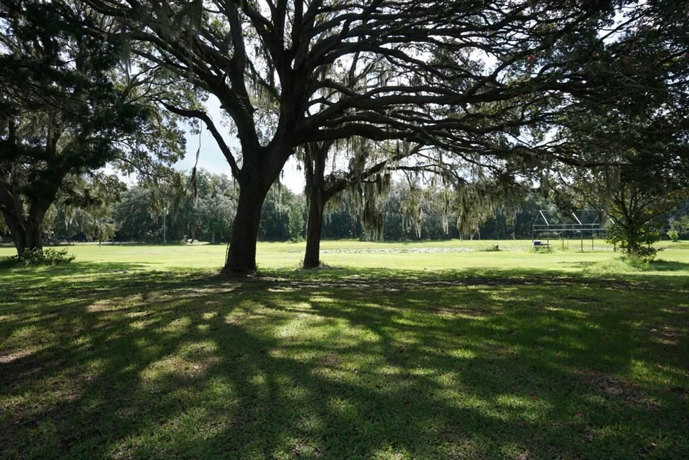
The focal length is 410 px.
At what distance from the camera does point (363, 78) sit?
14.8 m

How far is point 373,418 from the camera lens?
305 centimetres

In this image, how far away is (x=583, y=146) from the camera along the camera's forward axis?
349 inches

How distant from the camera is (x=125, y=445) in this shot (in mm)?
2760

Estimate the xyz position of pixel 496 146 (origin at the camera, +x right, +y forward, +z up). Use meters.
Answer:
(3.86, 10.46, 2.12)

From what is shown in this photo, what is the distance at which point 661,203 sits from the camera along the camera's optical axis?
19.5 metres

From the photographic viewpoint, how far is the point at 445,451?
2.64 metres

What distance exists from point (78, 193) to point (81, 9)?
543 inches

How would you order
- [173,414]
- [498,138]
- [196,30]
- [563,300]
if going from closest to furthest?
[173,414], [563,300], [196,30], [498,138]

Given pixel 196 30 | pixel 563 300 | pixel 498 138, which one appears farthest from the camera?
pixel 498 138

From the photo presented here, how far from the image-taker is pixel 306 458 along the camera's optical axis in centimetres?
260

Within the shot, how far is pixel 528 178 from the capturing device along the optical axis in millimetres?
11328

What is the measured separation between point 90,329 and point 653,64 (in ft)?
30.2

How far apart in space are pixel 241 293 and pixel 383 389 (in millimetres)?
5096

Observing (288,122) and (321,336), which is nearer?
(321,336)

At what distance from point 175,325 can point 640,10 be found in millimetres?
8671

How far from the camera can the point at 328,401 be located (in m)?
3.29

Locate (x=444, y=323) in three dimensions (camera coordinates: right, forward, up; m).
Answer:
(1.36, 5.61, -1.27)

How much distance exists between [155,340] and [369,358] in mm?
2497

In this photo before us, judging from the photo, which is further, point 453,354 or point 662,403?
point 453,354

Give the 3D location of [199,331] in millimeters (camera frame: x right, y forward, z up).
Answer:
(-1793, 5105, -1261)

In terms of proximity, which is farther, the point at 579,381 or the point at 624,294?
the point at 624,294

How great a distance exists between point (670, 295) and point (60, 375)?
9964 mm
